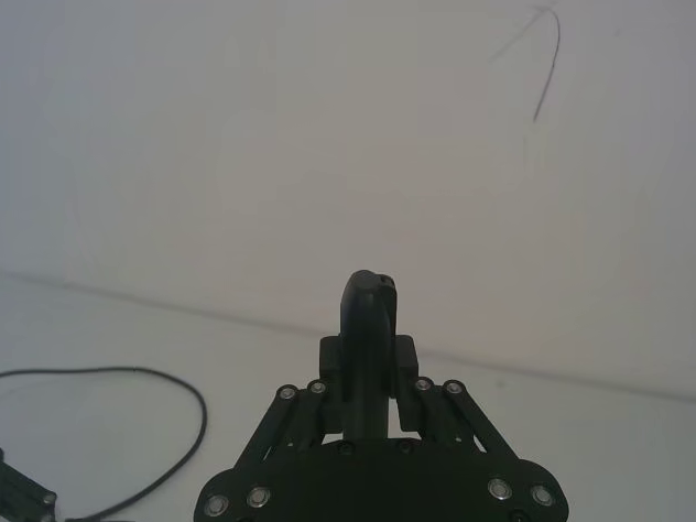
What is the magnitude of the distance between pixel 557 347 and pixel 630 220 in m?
0.172

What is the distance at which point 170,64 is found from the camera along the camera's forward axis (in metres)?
0.530

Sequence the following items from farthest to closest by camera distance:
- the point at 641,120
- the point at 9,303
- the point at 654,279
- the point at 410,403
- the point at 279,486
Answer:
the point at 9,303 → the point at 654,279 → the point at 641,120 → the point at 410,403 → the point at 279,486

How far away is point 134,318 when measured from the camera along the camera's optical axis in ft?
2.036

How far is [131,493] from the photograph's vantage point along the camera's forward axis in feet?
1.155

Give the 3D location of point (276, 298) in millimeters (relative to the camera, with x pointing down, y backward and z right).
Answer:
(53, -604, -99)

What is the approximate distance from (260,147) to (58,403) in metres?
0.358

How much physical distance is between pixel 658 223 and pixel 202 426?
52.4 cm

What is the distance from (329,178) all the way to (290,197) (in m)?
0.058

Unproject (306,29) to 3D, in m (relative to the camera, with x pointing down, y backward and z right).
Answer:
(-0.258, -0.480, -0.046)

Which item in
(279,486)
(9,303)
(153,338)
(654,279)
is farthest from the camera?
(9,303)

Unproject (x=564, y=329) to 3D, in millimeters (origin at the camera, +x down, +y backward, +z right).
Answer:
(84, -528, 264)

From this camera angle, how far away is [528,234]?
50.0 cm

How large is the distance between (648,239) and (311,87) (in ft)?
1.358

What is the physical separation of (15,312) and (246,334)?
334 mm

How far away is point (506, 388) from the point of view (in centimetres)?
52.6

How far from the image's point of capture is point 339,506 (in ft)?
0.310

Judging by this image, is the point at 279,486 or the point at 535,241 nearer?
the point at 279,486

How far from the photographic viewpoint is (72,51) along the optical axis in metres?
0.555

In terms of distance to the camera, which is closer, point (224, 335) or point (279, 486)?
point (279, 486)

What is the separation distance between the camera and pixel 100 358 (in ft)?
1.720

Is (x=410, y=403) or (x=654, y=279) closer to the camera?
(x=410, y=403)

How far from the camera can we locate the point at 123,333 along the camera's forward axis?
1.911 ft
